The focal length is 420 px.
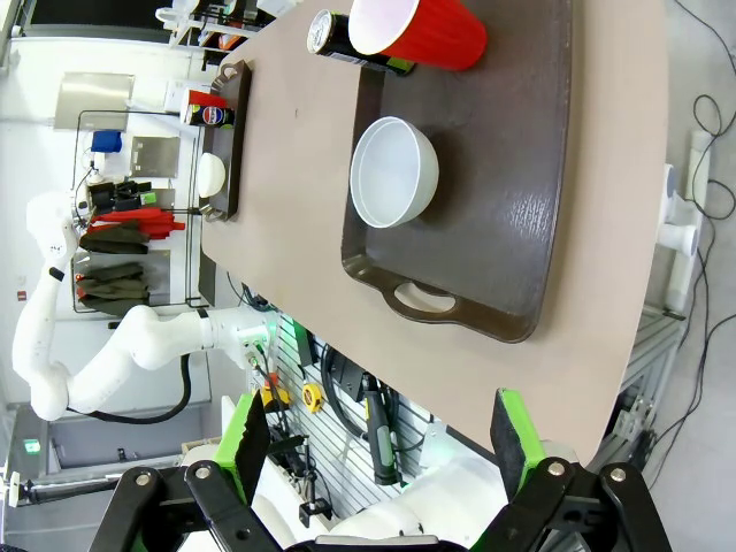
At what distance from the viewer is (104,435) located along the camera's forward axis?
4.139 meters

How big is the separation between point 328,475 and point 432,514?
517mm

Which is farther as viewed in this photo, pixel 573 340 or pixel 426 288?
pixel 426 288

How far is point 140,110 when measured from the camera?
3.552m

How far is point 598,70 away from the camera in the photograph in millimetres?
270

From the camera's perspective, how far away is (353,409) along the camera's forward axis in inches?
32.60

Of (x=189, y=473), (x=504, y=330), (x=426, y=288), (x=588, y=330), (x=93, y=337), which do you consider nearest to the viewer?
(x=189, y=473)

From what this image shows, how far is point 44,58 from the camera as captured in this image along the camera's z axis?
109.22 inches

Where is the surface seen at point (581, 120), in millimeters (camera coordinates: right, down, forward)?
(174, -134, 291)

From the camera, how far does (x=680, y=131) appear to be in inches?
33.28

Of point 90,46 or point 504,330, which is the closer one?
point 504,330

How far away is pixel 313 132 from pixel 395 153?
24.4 centimetres

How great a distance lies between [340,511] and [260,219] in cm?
69.1

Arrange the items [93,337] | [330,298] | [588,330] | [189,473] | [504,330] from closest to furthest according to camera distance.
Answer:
[189,473] → [588,330] → [504,330] → [330,298] → [93,337]

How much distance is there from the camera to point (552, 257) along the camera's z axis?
32.6 cm

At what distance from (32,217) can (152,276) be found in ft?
12.497

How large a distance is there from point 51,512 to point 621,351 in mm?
4379

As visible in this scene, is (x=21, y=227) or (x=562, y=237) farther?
(x=21, y=227)

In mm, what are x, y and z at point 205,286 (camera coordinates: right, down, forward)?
(-1849, 28, 4458)

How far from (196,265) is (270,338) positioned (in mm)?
3752

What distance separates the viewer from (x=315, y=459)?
0.984m

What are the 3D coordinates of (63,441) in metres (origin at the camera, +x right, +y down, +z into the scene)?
(-3.642, 1.869, 3.760)

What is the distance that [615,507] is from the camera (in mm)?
75
